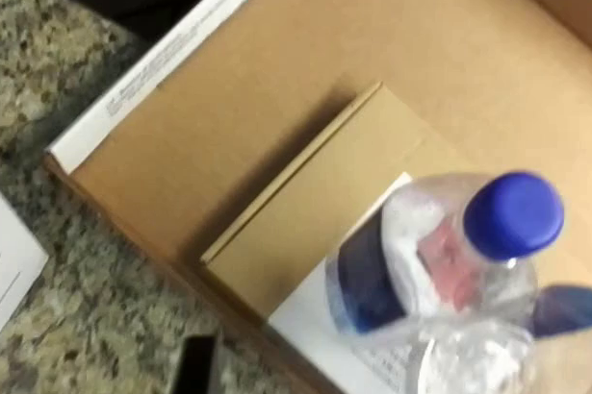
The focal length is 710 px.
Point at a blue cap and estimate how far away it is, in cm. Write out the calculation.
Location: (512, 211)
Opposite edges: (471, 242), (555, 191)
Size in pixels = √((555 - 471)² + (242 - 191)²) = 98 px
Actual size ≈ 3.3 cm
Depth = focal length × actual size / size in pixels = 710 × 3.3 / 98 = 23.9 cm
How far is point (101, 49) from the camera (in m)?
0.447
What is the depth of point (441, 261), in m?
0.275
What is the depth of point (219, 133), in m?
0.446
